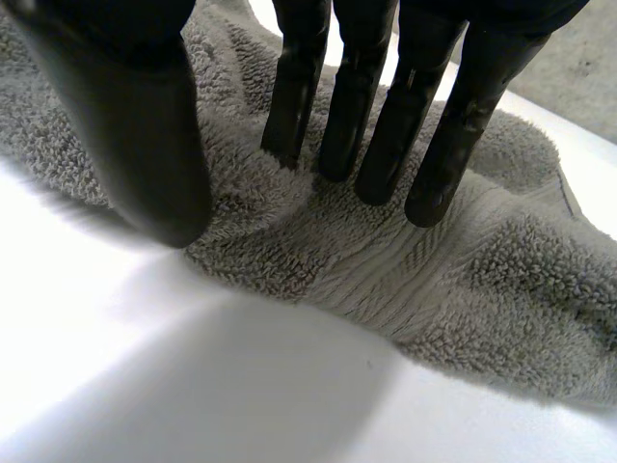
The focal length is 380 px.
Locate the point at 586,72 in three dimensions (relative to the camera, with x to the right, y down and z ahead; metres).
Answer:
(0.416, -0.230, 0.556)

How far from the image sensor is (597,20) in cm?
53.1

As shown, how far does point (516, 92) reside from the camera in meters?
0.616

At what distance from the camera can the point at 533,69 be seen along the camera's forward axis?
59.4 centimetres

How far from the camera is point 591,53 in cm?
54.6

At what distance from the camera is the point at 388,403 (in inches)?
6.12

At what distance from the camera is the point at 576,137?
545 mm

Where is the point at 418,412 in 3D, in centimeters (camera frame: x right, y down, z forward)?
(4.7, 7.6, 15.6)

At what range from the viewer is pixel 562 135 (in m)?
0.539

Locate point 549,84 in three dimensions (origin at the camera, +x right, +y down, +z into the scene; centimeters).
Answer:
(38.3, -22.5, 58.8)

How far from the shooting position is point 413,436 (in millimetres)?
150

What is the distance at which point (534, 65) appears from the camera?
59.1 centimetres
